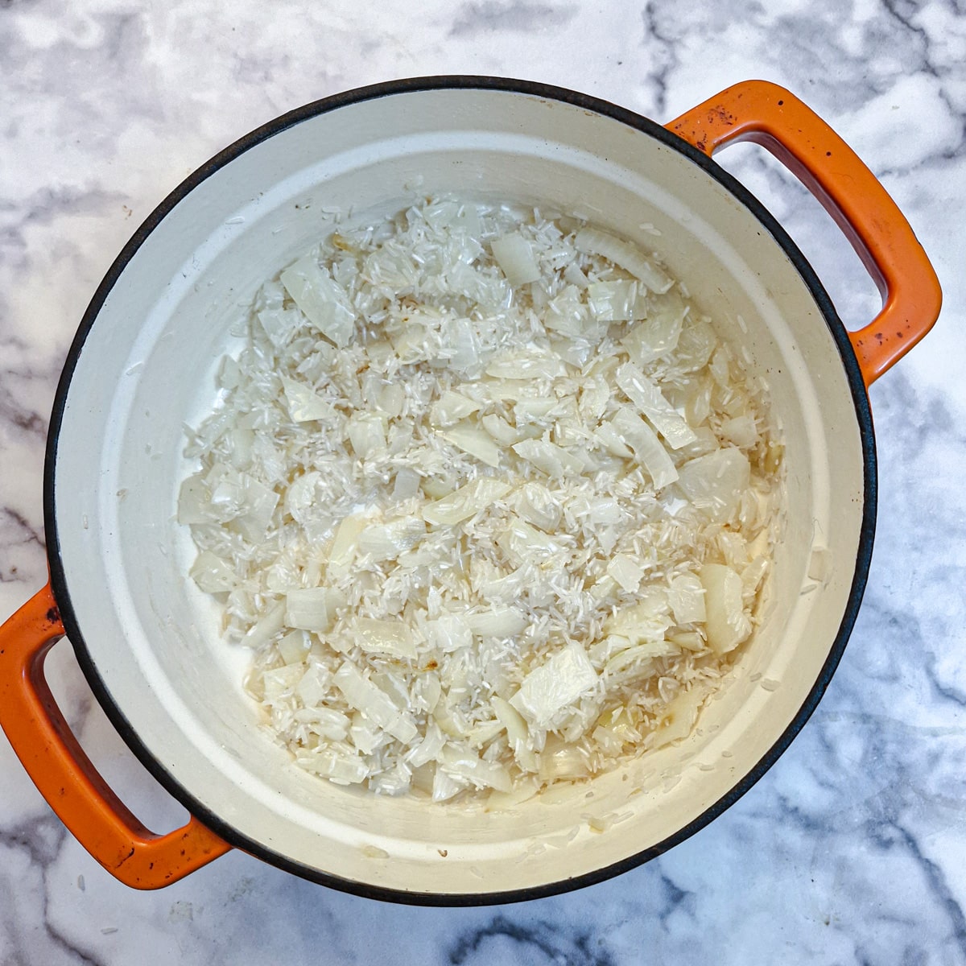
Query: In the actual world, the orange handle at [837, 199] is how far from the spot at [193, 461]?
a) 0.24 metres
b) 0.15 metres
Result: a)
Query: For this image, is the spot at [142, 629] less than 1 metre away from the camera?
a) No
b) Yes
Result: b)
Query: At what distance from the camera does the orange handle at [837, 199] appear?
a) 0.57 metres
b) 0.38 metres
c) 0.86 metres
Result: b)
